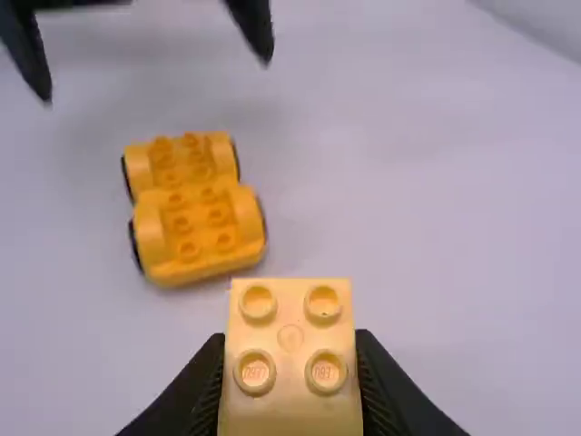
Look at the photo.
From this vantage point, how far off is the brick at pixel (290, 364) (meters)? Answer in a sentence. In camera coordinates, the brick at pixel (290, 364) has a depth of 0.085 m.
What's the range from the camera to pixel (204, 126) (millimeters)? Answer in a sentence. Pixel (204, 126) is at a depth of 261 mm.
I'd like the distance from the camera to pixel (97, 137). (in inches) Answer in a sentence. In this image, the depth of pixel (97, 137) is roughly 9.6 in.
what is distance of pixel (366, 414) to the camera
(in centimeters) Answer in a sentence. Pixel (366, 414) is at a depth of 8.0 cm.
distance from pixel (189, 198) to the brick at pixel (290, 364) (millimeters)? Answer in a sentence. Measured point to point, pixel (189, 198) and the brick at pixel (290, 364) are 118 mm apart.
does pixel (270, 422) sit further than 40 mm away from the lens yes
